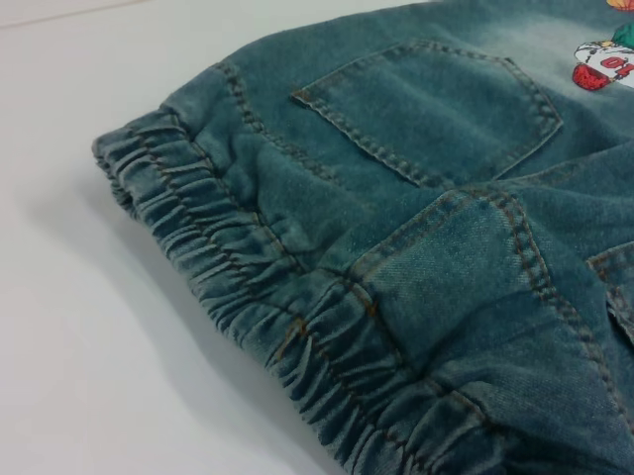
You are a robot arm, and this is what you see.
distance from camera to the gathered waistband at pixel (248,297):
233 millimeters
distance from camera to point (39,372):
217 millimeters
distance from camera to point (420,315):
222 millimeters
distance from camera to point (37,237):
260 millimeters
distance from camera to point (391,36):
393 millimeters
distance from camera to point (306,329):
218 millimeters
